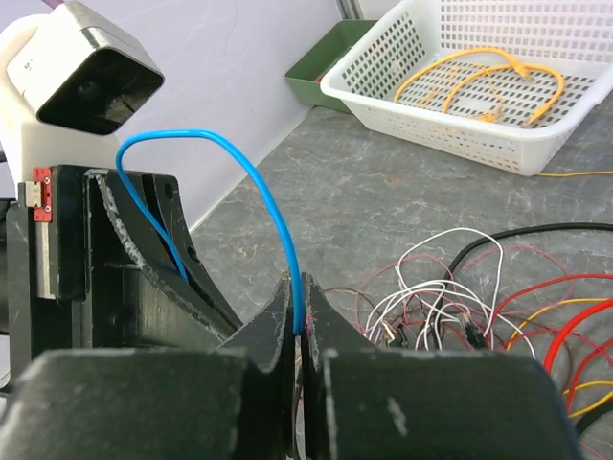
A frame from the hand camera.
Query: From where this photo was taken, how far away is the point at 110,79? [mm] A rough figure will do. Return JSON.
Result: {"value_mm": 150}
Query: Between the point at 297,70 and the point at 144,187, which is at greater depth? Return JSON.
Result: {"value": "point at 297,70"}
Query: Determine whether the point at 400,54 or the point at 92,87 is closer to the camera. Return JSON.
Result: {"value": "point at 92,87"}
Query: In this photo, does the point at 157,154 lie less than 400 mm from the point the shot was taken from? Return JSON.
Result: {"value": false}
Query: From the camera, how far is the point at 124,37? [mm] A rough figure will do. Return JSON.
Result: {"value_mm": 155}
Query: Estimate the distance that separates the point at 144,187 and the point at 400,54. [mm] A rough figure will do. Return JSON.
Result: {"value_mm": 572}
